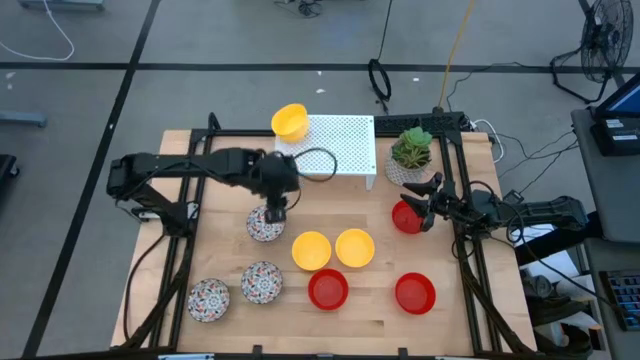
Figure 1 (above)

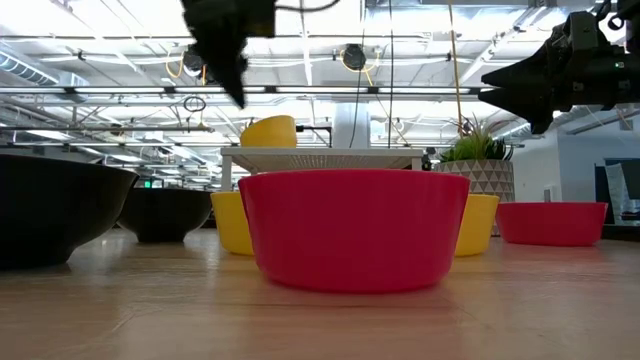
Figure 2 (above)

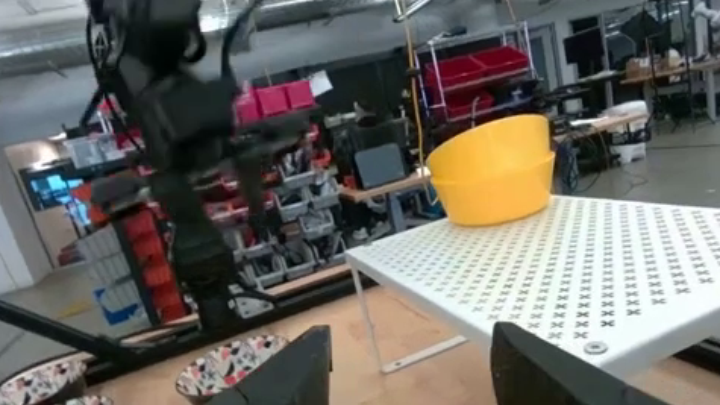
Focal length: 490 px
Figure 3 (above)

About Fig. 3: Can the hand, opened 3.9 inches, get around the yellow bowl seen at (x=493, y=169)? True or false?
True
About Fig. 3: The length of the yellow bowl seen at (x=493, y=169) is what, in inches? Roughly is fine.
4 inches
